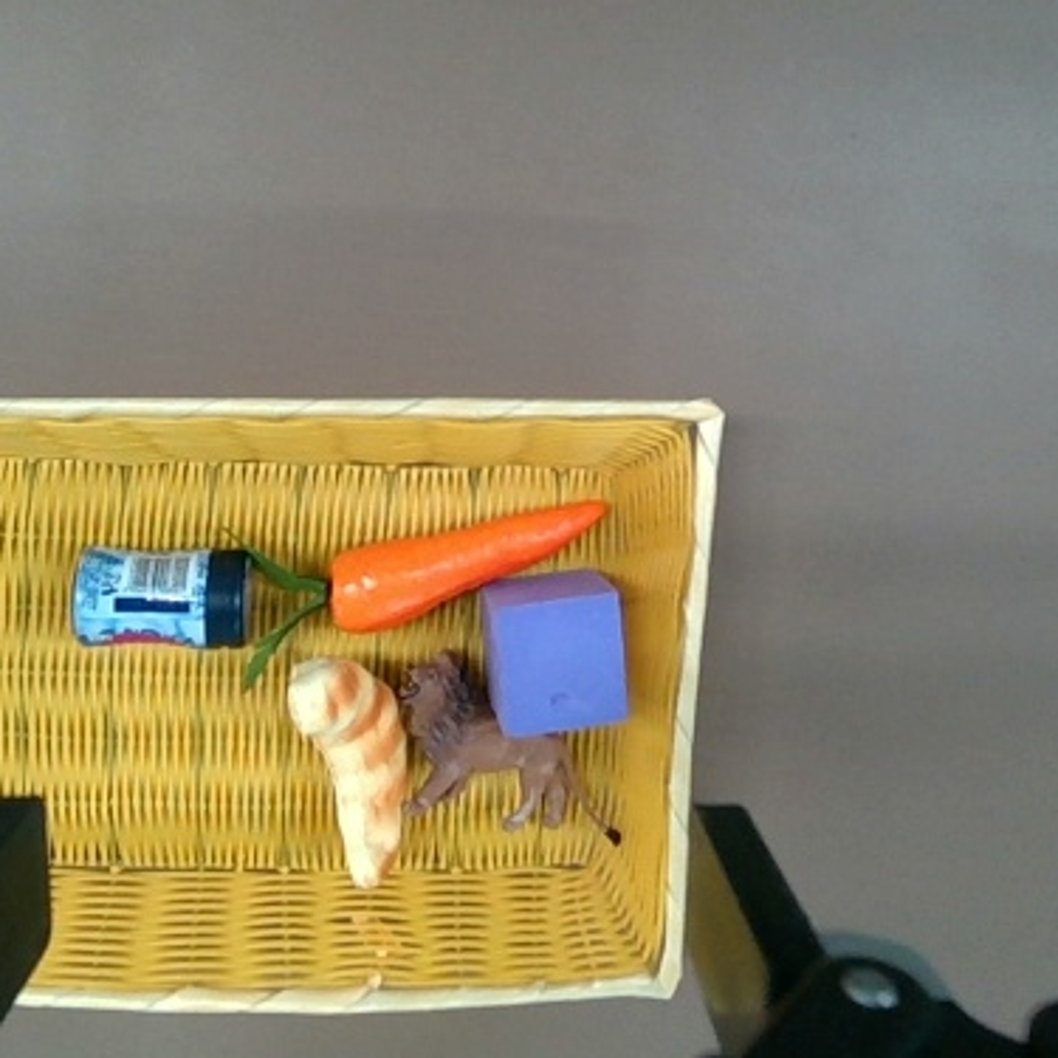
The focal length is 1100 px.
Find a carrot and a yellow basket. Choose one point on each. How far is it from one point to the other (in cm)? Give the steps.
Carrot: at (385, 582), depth ≈ 51.7 cm
Yellow basket: at (204, 892), depth ≈ 55.6 cm
Offset across the image ≈ 19.0 cm
Depth offset = 55.6 - 51.7 = 3.9 cm
Total distance = √(offset across the image² + depth offset²) = √(19.0² + 3.9²) = 19.4 cm
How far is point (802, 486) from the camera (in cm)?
55.6
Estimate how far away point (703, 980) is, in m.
0.14
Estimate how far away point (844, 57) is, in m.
0.53
